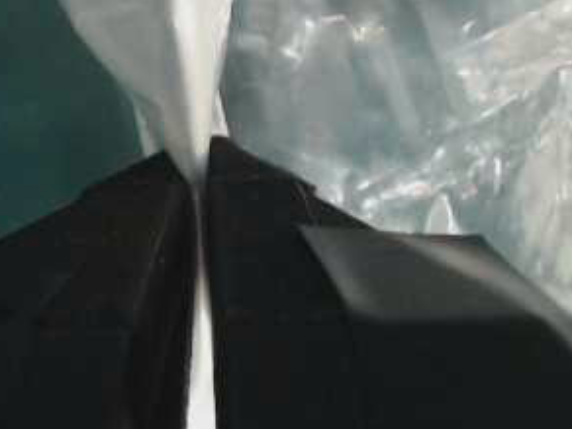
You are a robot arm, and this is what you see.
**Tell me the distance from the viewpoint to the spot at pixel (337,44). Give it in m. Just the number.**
0.184

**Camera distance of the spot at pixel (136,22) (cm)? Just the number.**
16.3

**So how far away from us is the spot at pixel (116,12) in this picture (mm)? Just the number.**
163

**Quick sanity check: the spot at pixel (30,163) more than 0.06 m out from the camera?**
yes

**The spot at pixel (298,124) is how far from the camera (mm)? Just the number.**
184

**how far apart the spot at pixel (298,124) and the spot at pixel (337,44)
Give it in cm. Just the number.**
1.3

